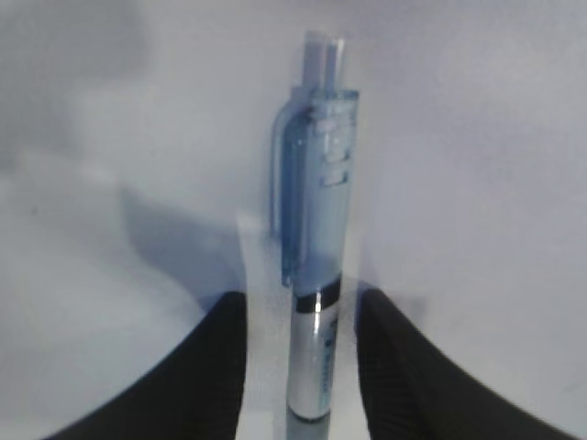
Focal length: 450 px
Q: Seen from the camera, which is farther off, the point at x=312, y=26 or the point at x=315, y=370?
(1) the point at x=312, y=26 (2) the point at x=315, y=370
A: 2
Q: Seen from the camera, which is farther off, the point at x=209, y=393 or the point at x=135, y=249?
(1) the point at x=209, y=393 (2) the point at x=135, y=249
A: 2
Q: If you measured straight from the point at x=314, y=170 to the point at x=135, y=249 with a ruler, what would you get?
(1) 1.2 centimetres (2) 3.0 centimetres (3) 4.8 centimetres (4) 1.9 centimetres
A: 3
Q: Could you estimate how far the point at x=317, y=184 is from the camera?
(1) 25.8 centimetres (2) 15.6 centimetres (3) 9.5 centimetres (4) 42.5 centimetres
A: 3
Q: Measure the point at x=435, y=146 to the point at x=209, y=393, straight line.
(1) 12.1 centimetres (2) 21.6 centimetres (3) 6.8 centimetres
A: 3
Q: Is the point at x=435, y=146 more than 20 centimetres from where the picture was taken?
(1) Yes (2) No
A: 2
